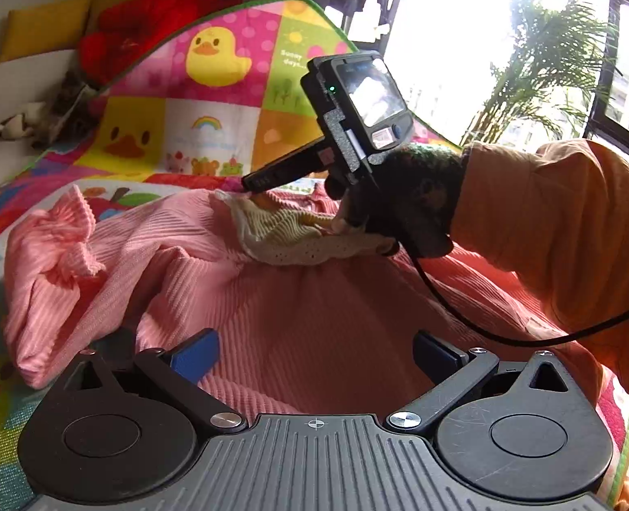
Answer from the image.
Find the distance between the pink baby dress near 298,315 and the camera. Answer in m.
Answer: Approximately 0.192 meters
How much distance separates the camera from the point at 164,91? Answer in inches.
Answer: Approximately 18.6 inches
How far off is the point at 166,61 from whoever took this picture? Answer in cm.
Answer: Approximately 44.2 centimeters
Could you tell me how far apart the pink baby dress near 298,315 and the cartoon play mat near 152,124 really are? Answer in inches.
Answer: Approximately 21.2 inches
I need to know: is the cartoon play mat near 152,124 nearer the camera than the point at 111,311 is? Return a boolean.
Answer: False
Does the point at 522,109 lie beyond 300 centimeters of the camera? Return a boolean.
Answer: False
